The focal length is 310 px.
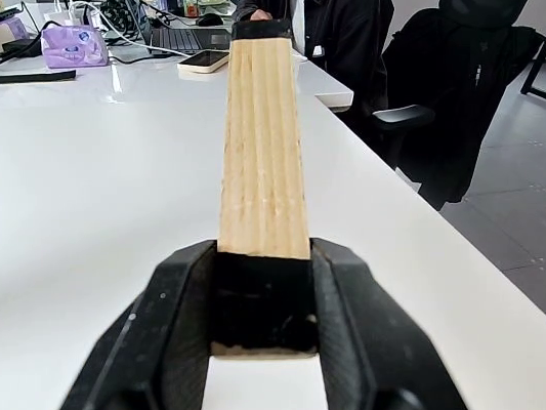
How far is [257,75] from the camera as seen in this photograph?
0.13 metres

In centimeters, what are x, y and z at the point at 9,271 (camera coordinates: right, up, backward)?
(-18.7, -4.7, -21.9)

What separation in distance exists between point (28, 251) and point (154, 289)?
0.766 ft

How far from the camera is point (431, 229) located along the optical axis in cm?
27.2

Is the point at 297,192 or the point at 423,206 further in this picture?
the point at 423,206

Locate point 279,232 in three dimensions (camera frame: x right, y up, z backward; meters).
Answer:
(0.002, -0.009, -0.096)

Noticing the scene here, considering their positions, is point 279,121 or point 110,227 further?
point 110,227

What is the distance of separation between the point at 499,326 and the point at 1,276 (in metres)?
0.34

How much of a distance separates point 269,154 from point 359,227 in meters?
0.18

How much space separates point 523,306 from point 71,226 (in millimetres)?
347

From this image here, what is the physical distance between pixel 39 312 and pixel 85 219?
9.2 cm

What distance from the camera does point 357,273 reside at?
7.0cm

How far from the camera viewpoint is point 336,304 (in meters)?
0.07

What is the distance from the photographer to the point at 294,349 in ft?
0.27

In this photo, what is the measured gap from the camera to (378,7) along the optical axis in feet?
2.81

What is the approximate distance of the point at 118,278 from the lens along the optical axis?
0.22 meters

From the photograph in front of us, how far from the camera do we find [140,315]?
0.06 metres

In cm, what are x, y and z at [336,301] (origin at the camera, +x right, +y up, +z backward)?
(1.4, -2.1, -6.5)

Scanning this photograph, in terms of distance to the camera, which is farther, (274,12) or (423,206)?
(274,12)

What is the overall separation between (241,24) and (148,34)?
0.80 meters

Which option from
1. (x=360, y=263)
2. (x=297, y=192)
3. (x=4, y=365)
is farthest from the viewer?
(x=4, y=365)

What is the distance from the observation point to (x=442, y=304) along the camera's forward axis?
0.679 ft

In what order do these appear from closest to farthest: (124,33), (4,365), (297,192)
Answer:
(297,192), (4,365), (124,33)
